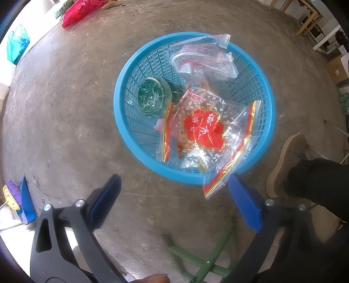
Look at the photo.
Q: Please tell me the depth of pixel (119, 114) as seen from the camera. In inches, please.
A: Its depth is about 7 in.
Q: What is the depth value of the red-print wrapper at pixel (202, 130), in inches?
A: 8 in from the camera.
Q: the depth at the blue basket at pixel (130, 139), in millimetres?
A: 170 mm from the camera.
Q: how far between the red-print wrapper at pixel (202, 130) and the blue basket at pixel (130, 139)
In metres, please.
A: Straight line: 0.11 m.
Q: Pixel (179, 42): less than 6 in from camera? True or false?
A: False.
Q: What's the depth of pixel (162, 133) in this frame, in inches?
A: Around 7 in.
